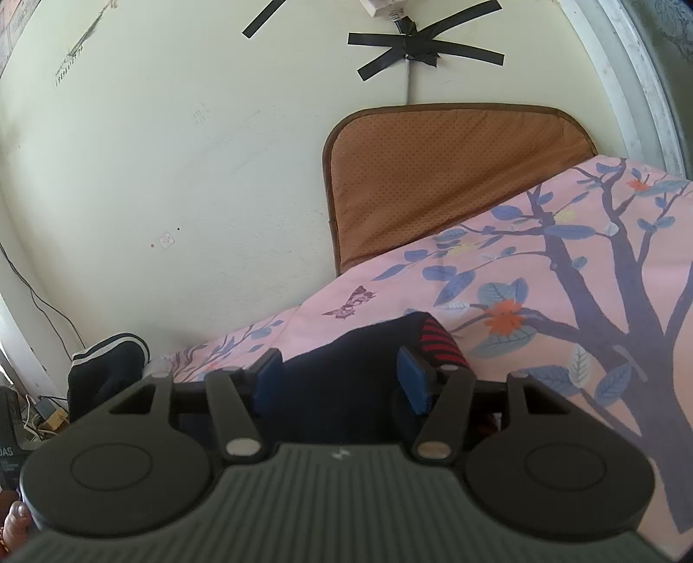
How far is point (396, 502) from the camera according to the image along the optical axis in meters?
0.04

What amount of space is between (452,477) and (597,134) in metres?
0.67

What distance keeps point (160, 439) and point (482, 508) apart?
0.06m

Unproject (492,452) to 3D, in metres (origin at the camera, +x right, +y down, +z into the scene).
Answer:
(0.029, 0.033, 0.054)

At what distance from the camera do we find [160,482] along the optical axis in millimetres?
43

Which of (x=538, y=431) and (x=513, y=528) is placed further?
(x=538, y=431)

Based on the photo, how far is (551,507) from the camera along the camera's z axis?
3.7 centimetres

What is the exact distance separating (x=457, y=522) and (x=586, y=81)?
69.7cm

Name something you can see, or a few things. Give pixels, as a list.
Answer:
- red-and-black striped band (442,342)

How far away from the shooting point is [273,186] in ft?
1.63

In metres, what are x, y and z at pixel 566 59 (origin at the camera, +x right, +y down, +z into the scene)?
(0.398, -0.422, 0.374)

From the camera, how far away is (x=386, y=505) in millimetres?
44

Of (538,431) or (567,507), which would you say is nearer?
(567,507)

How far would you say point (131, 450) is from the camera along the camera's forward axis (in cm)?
4.9

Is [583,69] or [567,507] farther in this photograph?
[583,69]

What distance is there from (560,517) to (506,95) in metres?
0.57

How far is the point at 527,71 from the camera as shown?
0.40 m

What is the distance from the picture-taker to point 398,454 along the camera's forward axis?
0.06 metres
